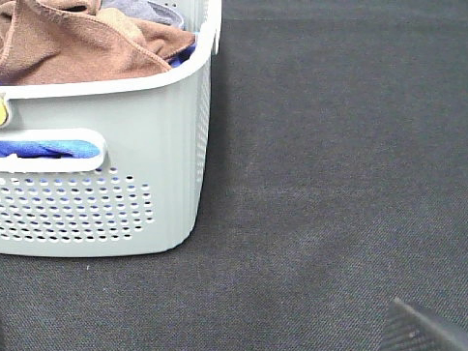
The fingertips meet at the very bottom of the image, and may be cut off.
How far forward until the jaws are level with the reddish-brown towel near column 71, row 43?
15.2 in
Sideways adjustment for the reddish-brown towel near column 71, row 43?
Left by 4.4 in
